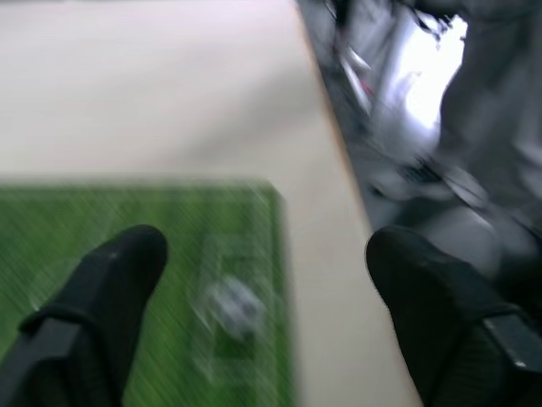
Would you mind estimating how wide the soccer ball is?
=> For the soccer ball, the width is 23 mm.
